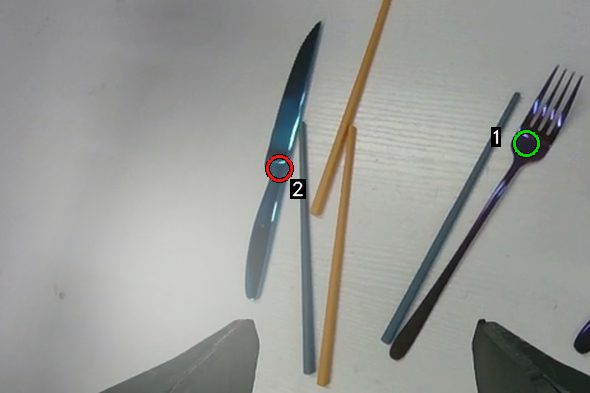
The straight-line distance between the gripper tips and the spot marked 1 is 0.225 meters.
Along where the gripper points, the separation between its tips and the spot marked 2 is 0.220 meters.
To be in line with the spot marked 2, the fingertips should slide 0.064 meters left.
